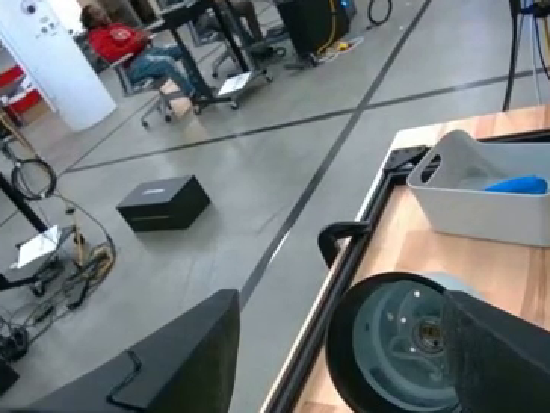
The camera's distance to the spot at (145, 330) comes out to two hundred twenty-seven centimetres.
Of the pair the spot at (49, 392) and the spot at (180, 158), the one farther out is the spot at (180, 158).
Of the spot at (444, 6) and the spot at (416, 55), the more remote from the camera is the spot at (444, 6).
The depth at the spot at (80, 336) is two hundred forty-eight centimetres.
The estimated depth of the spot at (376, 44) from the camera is three hundred ninety-five centimetres.
